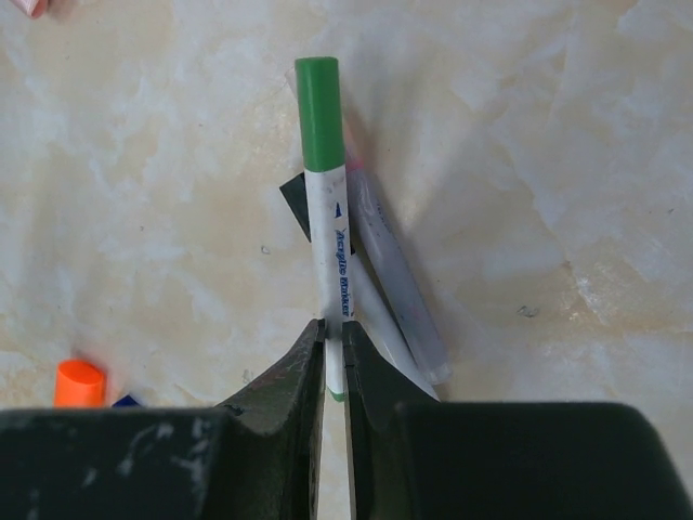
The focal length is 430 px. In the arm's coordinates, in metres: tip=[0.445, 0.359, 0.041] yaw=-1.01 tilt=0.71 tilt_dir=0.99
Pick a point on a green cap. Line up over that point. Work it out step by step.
Green cap: pixel (316, 73)
Going straight down, the gripper lands at: (352, 304)
Gap right in the picture: about 0.003 m
Gap up in the picture: about 0.077 m
Picture right, in the arm's axes = (cos(yaw), sin(yaw)) = (cos(-1.01), sin(-1.01)) = (0.532, -0.847)
Picture up, in the arm's axes = (-sin(yaw), cos(yaw)) = (0.847, 0.532)
Move = gap right * picture right + gap up * picture up = 0.003 * (0.532, -0.847) + 0.077 * (0.847, 0.532) = (0.067, 0.038) m
Target = tip + move = (0.445, 0.359) + (0.067, 0.038) = (0.512, 0.397) m
Distance to move = sqrt(0.067^2 + 0.038^2) = 0.077 m
Lined up before the move (within 0.02 m)? 0.077 >= 0.02, so no
